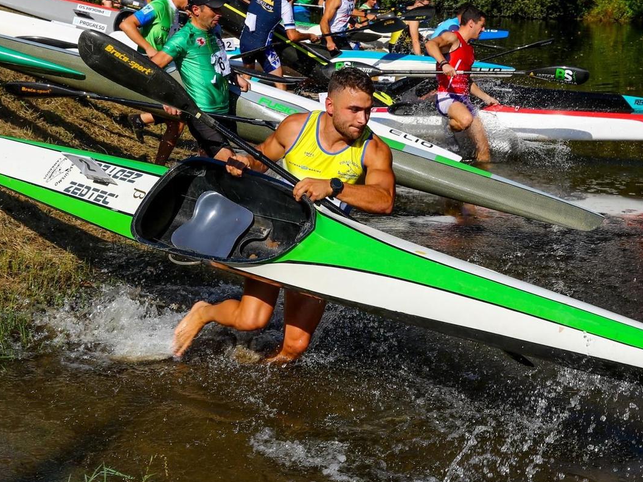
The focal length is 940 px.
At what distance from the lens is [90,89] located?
26.6ft

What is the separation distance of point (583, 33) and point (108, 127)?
21.5 m

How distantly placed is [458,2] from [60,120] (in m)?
23.7

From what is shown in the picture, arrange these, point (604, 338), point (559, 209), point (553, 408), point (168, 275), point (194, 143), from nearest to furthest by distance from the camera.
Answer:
point (604, 338)
point (553, 408)
point (168, 275)
point (559, 209)
point (194, 143)

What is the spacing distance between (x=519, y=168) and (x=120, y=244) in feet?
17.4

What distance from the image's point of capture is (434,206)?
9239 mm

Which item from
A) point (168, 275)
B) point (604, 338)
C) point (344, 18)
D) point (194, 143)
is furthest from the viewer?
point (344, 18)

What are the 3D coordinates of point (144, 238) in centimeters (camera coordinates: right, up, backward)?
(-98, 1, -511)

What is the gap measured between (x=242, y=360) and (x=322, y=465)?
1176 millimetres

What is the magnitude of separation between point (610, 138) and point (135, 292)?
22.5ft

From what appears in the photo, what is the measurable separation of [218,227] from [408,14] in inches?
431

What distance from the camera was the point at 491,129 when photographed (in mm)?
11332

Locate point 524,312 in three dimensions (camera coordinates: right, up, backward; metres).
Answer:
(0.94, -0.33, -4.44)

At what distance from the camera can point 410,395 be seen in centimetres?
511

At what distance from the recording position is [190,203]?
5.58 metres

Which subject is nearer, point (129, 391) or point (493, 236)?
point (129, 391)

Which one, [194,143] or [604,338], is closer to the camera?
[604,338]

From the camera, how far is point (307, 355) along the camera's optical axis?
5.56m

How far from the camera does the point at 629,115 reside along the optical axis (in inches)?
442

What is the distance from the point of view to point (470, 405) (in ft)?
16.5

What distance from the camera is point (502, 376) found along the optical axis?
538 cm

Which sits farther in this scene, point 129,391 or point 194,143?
point 194,143

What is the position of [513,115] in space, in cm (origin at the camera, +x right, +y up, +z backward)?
(228, 151, -1132)
